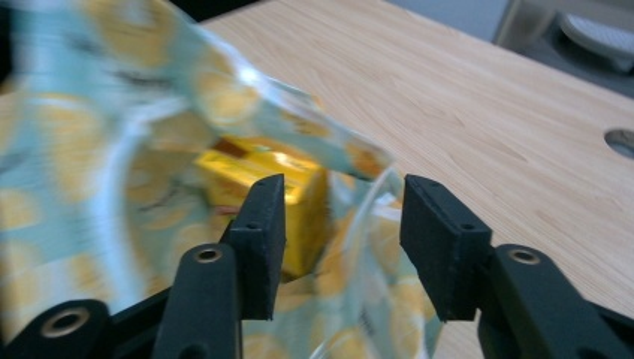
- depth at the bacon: not found
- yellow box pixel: (254, 168)
